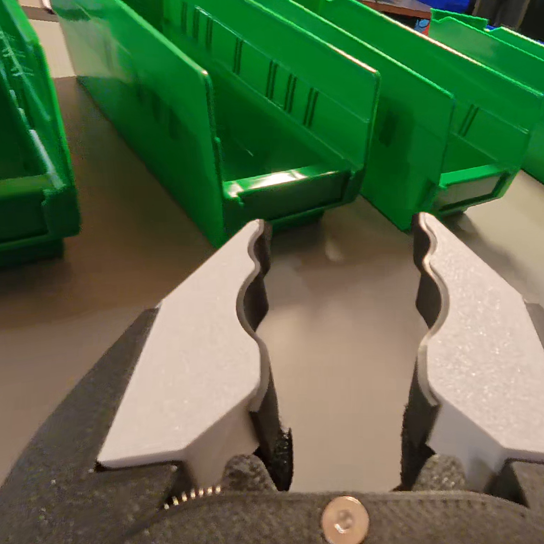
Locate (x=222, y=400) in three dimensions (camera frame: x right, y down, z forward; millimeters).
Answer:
(-8, 23, 74)

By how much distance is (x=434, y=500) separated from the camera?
50 millimetres

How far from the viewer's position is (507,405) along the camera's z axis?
6.3cm

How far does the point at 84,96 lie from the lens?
1.174 feet

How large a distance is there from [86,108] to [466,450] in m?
0.371

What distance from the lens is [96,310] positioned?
0.663 ft

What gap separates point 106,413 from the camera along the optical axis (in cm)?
7.6

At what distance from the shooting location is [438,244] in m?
0.107

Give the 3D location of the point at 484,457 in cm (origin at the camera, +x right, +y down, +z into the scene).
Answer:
(3.5, 3.0, 5.9)

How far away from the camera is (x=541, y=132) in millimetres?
352

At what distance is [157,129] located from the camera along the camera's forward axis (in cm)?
24.0

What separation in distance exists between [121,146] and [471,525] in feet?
1.050

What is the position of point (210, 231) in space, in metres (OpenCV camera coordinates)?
(-0.031, -0.024, 0.231)

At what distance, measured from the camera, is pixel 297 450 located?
0.160 meters
